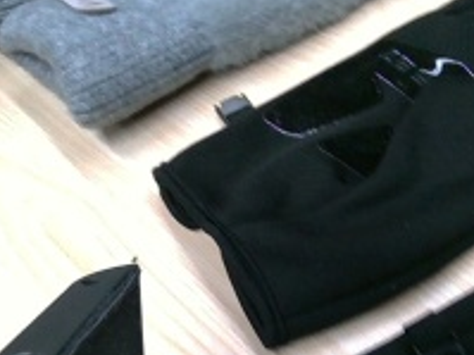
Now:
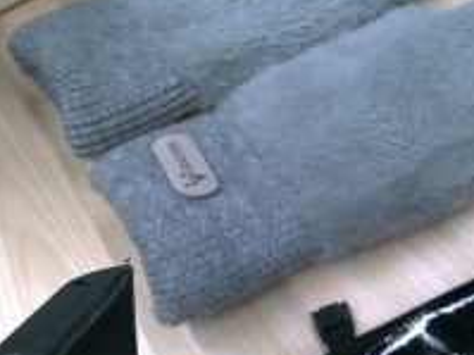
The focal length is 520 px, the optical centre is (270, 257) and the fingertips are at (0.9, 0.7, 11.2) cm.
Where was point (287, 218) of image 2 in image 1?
[177, 20]
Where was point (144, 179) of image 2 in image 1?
[46, 7]
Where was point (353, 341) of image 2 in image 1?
[250, 110]
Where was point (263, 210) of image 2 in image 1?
[156, 16]
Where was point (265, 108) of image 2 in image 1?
out of view
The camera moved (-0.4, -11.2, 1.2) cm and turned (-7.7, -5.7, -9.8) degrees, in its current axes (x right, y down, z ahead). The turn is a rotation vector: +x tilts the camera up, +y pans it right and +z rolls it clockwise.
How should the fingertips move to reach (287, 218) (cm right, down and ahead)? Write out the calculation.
Match in image 1: (177, 20)
Lens distortion: small
With the camera's turn undone = (177, 20) rotated by (7.7, 5.7, 9.8) degrees = (275, -77)
Shift in y = -77 - 218 = -295 px
Pixels from centre = -77 - 257 = -334 px
Depth = (focal length * move down - pixels from centre * move ahead) / shift = (520 * (-11.2) - (-334) * 1.2) / (-295) = (-5824 - (-400.8)) / (-295) = -5423.2 / (-295) = 18.4 cm
Right of the camera = (x - centre x) * depth / focal length = (287 - 270) * 18.4 / 520 = 0.6 cm
Down from the camera = (y - centre y) * depth / focal length = (218 - 257) * 18.4 / 520 = -1.4 cm
From the fingertips = (right, down, depth) - fingertips = (0.6, -1.4, 18.4) - (0.9, 0.7, 11.2) = (-0.3, -2.1, 7.2) cm
Between the fingers? no
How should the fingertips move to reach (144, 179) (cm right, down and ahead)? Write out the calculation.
Match in image 1: (46, 7)
Lens distortion: small
With the camera's turn undone = (46, 7) rotated by (7.7, 5.7, 9.8) degrees = (143, -108)
Shift in y = -108 - 179 = -287 px
Pixels from centre = -108 - 257 = -365 px
Depth = (focal length * move down - pixels from centre * move ahead) / shift = (520 * (-11.2) - (-365) * 1.2) / (-287) = (-5824 - (-438)) / (-287) = -5386 / (-287) = 18.8 cm
Right of the camera = (x - centre x) * depth / focal length = (144 - 270) * 18.8 / 520 = -4.6 cm
Down from the camera = (y - centre y) * depth / focal length = (179 - 257) * 18.8 / 520 = -2.8 cm
From the fingertips = (right, down, depth) - fingertips = (-4.6, -2.8, 18.8) - (0.9, 0.7, 11.2) = (-5.5, -3.5, 7.6) cm
Between the fingers? no
